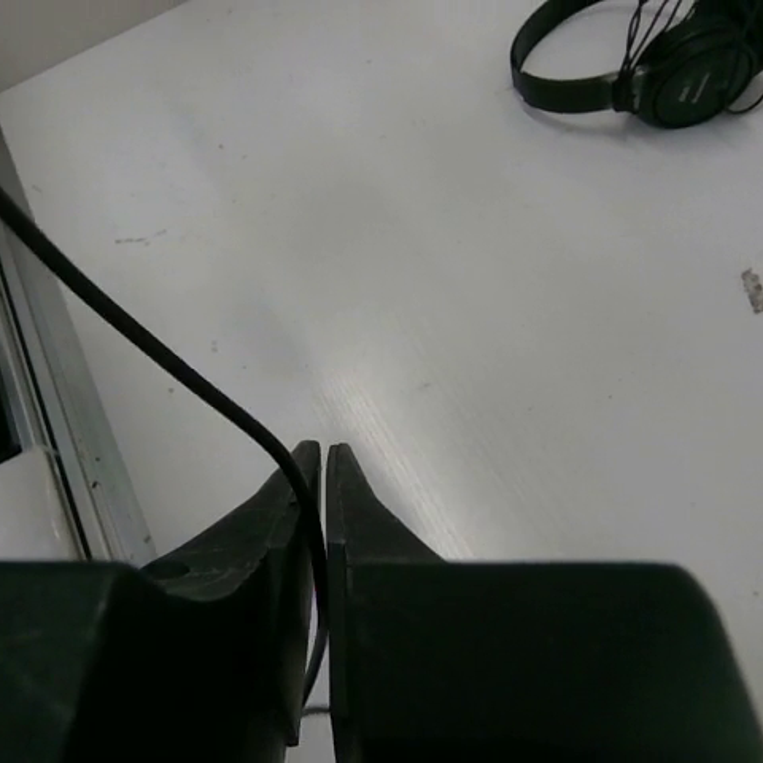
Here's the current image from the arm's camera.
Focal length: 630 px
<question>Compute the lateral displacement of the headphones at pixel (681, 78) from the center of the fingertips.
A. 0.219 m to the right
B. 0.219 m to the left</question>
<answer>A</answer>
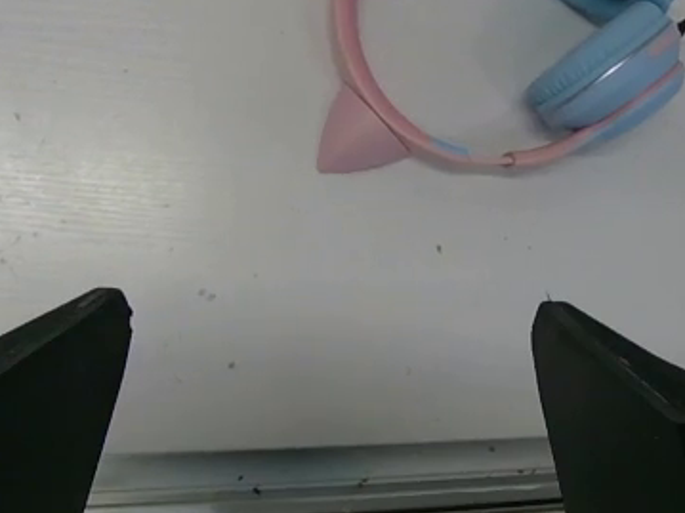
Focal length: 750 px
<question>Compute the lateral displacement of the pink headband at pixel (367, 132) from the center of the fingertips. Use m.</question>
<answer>0.010 m to the right</answer>
